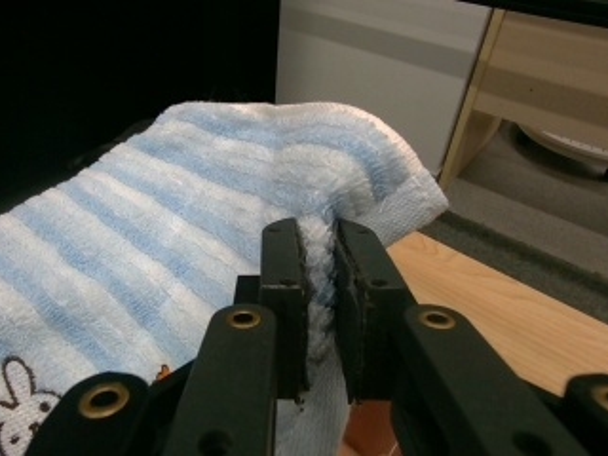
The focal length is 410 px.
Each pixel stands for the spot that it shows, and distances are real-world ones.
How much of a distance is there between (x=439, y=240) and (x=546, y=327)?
980 mm

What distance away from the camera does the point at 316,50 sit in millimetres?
1432

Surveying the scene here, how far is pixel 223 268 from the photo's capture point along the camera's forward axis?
0.123 meters

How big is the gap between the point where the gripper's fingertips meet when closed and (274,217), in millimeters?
20

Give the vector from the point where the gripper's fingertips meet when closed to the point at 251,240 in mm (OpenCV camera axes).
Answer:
(-18, -3, 15)

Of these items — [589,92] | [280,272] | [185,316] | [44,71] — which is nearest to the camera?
[280,272]

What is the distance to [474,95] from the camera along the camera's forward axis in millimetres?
1253

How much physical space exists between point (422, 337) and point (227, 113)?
5.55 inches

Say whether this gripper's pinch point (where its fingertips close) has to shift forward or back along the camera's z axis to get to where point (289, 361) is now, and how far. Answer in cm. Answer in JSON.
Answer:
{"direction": "back", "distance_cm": 3.3}

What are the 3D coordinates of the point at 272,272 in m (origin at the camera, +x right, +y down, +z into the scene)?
(-0.006, 0.009, 0.083)

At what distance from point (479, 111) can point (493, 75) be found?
17.6 centimetres

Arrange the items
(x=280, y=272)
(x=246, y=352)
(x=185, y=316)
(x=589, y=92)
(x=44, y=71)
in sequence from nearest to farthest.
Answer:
(x=246, y=352) < (x=280, y=272) < (x=185, y=316) < (x=589, y=92) < (x=44, y=71)

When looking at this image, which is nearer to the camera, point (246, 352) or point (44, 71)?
point (246, 352)

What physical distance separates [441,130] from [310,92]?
0.498 metres

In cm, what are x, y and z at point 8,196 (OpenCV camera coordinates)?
(-95.0, -10.1, 126.3)

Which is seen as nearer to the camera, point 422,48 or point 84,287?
point 84,287

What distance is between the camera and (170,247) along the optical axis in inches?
5.25

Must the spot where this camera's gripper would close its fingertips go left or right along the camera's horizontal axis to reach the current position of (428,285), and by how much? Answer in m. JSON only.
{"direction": "right", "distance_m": 0.112}

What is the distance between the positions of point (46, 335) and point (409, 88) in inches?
53.77

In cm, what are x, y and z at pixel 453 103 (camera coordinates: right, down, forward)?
(44.8, -37.6, 127.3)

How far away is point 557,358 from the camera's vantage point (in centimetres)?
33.7

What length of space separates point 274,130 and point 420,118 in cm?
129.1

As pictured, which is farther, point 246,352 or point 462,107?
point 462,107

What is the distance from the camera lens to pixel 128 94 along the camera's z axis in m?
1.449

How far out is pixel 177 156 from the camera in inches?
6.65

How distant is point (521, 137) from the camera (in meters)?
1.800

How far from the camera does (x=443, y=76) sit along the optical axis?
49.10 inches
